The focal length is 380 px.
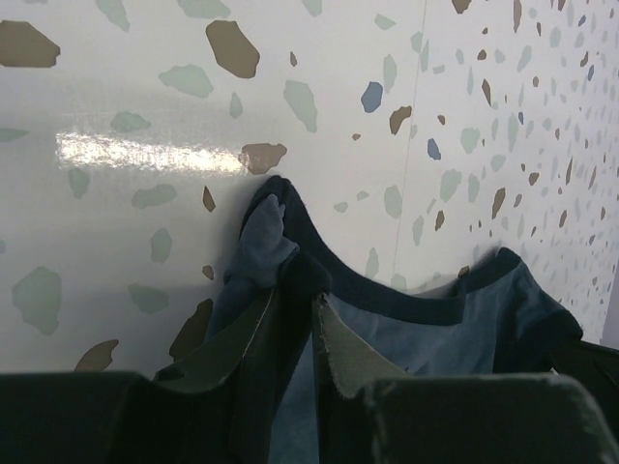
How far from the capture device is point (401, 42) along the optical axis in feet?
0.593

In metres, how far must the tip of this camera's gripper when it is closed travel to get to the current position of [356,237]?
0.051

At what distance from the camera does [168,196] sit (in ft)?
0.408

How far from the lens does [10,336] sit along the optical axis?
0.340ft

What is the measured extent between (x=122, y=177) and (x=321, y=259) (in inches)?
3.41

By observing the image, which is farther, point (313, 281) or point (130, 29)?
point (313, 281)

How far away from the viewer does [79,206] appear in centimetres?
10.9

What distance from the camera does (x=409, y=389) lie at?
3.3 cm

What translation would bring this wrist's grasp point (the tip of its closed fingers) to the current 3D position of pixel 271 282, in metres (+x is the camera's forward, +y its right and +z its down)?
(-0.006, -0.009, -0.006)

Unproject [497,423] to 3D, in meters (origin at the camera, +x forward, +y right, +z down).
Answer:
(0.031, 0.015, 0.016)

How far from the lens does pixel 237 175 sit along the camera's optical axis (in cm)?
13.9

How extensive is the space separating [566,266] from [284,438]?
14.28 inches

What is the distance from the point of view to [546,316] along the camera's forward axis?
264 millimetres

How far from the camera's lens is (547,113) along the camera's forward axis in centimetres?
29.9

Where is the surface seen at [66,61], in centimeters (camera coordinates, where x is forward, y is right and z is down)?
(10.1, -6.8, -4.7)

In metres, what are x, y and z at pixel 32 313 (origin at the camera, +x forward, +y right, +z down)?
(0.106, -0.080, 0.022)

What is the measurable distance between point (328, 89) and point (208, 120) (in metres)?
0.056

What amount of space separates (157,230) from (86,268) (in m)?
0.023

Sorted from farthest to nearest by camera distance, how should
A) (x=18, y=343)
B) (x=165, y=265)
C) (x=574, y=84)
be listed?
(x=574, y=84) > (x=165, y=265) > (x=18, y=343)

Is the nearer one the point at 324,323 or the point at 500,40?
the point at 324,323

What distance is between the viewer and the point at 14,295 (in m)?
0.103

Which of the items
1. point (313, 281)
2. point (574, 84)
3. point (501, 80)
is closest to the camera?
point (313, 281)

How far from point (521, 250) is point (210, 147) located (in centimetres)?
28.1

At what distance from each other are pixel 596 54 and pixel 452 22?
0.236m

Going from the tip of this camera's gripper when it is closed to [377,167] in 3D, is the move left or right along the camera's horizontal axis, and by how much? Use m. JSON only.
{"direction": "right", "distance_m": 0.039}

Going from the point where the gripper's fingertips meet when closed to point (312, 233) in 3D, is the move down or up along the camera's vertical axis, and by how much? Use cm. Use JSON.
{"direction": "up", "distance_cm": 2.5}
